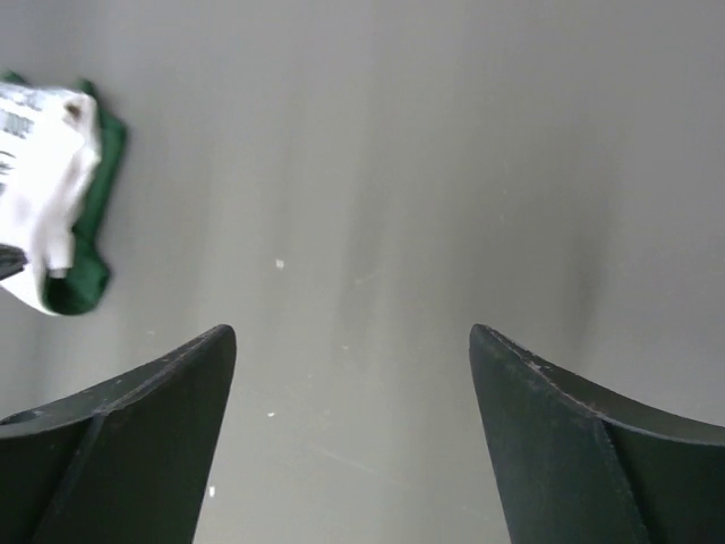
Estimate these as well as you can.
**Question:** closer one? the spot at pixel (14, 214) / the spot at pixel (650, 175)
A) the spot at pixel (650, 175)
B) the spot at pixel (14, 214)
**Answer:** A)

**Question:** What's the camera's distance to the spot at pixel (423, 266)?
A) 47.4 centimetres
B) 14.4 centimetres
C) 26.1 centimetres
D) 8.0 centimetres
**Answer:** C)

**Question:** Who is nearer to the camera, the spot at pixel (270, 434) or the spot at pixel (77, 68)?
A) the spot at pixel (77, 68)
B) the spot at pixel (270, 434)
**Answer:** B)

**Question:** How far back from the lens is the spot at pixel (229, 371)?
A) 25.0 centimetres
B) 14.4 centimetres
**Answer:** B)

